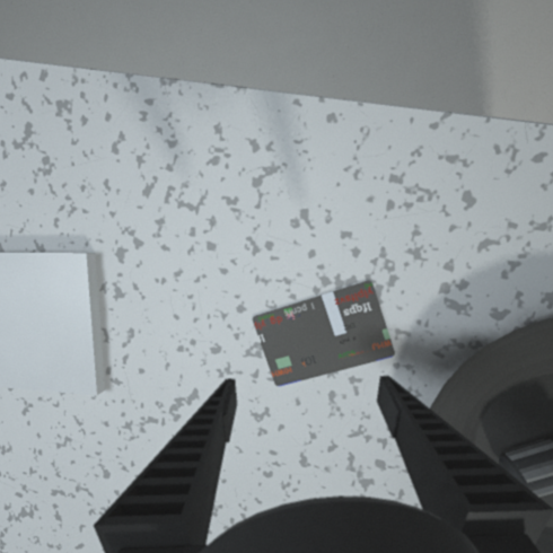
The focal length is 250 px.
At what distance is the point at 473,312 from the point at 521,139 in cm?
10.5

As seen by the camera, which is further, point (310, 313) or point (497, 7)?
point (497, 7)

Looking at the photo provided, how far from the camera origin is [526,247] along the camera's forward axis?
14.3cm

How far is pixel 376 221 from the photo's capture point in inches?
6.22

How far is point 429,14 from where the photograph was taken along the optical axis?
2.406ft

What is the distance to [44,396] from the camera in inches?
8.70

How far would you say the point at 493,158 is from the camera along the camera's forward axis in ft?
0.465

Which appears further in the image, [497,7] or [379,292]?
[497,7]

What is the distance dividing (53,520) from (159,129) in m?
0.339

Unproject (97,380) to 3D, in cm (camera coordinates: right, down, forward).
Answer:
(-13.5, 8.1, 20.2)

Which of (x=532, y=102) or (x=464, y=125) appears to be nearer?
(x=464, y=125)

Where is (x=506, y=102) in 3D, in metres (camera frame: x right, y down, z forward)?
(0.691, -0.518, 0.715)

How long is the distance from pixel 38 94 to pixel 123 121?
0.228ft

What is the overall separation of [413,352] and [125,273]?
0.211 m

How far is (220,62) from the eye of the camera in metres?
0.867

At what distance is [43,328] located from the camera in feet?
0.672

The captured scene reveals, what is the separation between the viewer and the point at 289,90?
0.832 m
